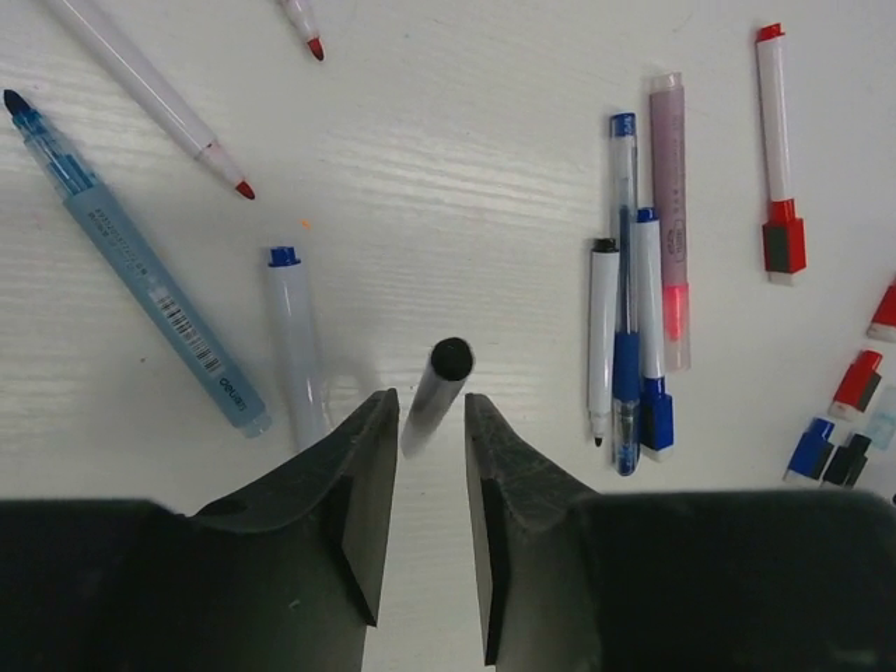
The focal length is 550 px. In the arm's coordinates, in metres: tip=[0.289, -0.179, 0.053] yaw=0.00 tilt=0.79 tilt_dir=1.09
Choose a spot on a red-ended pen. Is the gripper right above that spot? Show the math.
Red-ended pen: pixel (777, 140)
Spot straight below the gripper: (382, 367)
Error right in the image ≈ 0.174 m
Error up in the image ≈ 0.082 m
Image right, in the arm's axes = (cos(yaw), sin(yaw)) = (cos(0.00), sin(0.00)) = (1.000, 0.000)
Image up, in the arm's axes = (-sin(yaw), cos(yaw)) = (0.000, 1.000)
Move = error right · image right + error up · image up = 0.174 · (1.000, 0.000) + 0.082 · (0.000, 1.000) = (0.174, 0.082) m
Goal = tip + move = (0.289, -0.179) + (0.174, 0.082) = (0.463, -0.097) m
Distance to move = √(0.174² + 0.082²) = 0.192 m
Lined up (within 0.02 m)? 0.192 ≥ 0.02, so no
